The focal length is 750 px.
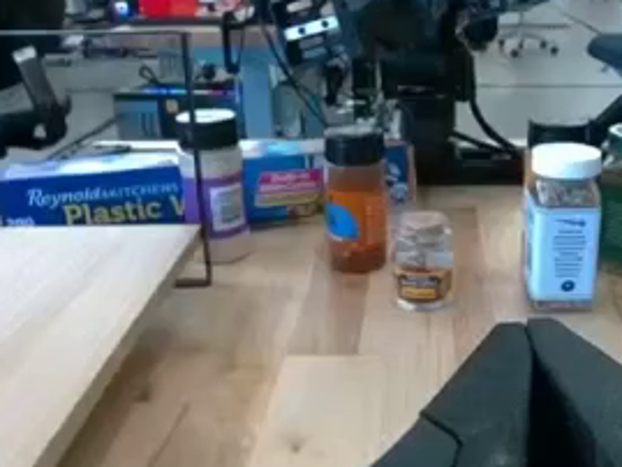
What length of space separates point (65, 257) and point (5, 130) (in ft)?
4.365

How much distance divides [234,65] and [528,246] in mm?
1708

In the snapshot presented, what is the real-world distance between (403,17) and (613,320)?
268 millimetres

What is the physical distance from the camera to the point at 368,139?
0.538 m

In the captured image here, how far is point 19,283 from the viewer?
0.481 metres

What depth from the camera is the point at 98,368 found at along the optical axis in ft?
1.252

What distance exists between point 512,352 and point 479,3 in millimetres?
518

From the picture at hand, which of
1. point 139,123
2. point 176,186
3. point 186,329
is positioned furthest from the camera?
point 139,123

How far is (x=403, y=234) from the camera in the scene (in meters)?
0.491

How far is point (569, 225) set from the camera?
45.4cm

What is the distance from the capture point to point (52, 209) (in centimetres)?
65.6

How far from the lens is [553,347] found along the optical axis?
8.8 centimetres

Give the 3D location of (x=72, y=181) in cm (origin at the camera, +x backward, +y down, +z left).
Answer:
(-65.2, -4.3, 18.7)

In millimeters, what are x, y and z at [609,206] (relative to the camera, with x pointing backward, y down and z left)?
(-509, -19, -213)

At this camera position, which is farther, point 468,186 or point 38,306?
point 468,186

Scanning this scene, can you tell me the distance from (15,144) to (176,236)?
136.2 centimetres

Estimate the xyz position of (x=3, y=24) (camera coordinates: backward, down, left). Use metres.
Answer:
(-1.608, -0.414, 0.593)

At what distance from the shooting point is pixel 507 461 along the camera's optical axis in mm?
63

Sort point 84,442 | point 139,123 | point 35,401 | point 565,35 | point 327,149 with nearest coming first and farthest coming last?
1. point 35,401
2. point 84,442
3. point 327,149
4. point 139,123
5. point 565,35

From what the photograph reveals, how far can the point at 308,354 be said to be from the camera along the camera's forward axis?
1.510 ft

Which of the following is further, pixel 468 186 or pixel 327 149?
pixel 468 186

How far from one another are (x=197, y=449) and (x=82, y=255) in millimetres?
185

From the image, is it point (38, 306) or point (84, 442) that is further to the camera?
point (38, 306)
